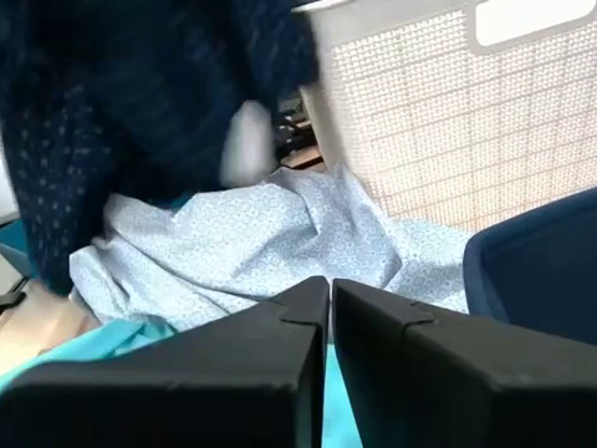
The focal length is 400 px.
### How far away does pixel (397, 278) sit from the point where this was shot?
24.5 cm

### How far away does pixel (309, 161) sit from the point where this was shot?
69.2 cm

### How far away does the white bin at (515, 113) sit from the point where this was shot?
28.2 cm

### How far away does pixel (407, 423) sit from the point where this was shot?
6.5 cm

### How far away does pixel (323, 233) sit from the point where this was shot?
30.5 cm

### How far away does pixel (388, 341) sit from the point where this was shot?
7.0 cm

